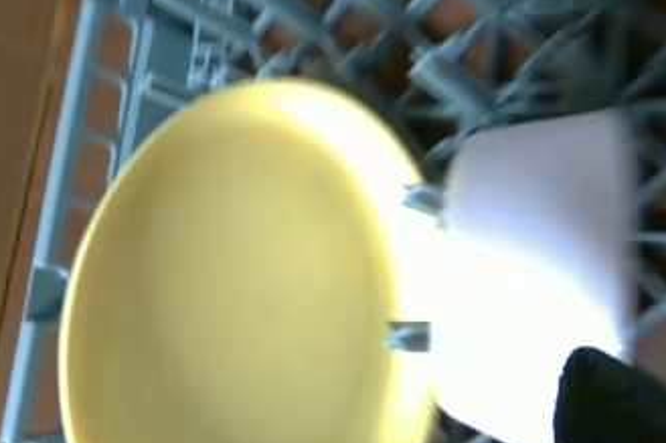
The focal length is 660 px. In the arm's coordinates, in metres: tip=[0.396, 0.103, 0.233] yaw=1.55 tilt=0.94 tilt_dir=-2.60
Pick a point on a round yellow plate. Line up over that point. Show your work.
Round yellow plate: pixel (241, 397)
Where the gripper would land: (494, 370)
Error right in the image ≈ -0.105 m
Error up in the image ≈ -0.012 m
Image right, in the arm's axes = (cos(yaw), sin(yaw)) = (cos(1.55), sin(1.55)) = (0.021, 1.000)
Image up, in the arm's axes = (-sin(yaw), cos(yaw)) = (-1.000, 0.021)
Move = error right * image right + error up * image up = -0.105 * (0.021, 1.000) + (-0.012) * (-1.000, 0.021) = (0.010, -0.105) m
Goal = tip + move = (0.396, 0.103) + (0.010, -0.105) = (0.406, -0.002) m
Distance to move = sqrt(0.010^2 + (-0.105)^2) = 0.105 m
Lined up before moving (within 0.02 m)? 0.105 >= 0.02, so no
